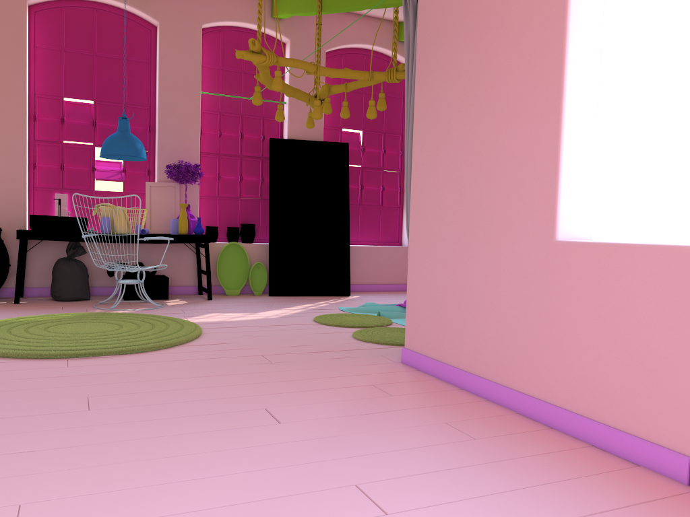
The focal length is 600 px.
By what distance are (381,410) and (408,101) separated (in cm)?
237

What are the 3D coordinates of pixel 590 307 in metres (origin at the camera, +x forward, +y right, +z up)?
(2.76, 1.13, -0.20)

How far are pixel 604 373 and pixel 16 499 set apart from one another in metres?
2.39

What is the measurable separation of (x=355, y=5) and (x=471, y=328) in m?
3.74

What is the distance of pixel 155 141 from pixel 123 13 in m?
1.65

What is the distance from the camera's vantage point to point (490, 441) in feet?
8.97

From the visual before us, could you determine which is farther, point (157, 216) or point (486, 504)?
point (157, 216)

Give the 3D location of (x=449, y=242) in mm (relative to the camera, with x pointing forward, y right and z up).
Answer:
(3782, 663, 144)

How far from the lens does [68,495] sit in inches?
80.8

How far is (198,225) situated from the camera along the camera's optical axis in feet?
24.6

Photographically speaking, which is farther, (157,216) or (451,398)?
(157,216)

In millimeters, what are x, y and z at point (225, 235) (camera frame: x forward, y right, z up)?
(8447, -1691, 426)

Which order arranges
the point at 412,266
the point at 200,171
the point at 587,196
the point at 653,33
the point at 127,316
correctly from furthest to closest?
1. the point at 200,171
2. the point at 127,316
3. the point at 412,266
4. the point at 653,33
5. the point at 587,196

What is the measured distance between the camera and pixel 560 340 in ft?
9.58

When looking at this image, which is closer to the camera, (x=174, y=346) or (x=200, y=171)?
(x=174, y=346)

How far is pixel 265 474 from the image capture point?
89.8 inches

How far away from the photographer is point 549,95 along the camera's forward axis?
9.84ft

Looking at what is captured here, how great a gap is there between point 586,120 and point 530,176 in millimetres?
377

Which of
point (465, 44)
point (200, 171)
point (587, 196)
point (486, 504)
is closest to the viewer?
point (486, 504)

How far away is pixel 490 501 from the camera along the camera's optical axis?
2111 mm

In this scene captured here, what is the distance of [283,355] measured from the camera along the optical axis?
440cm

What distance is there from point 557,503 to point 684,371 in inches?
29.5

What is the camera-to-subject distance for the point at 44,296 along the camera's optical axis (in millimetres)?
7319
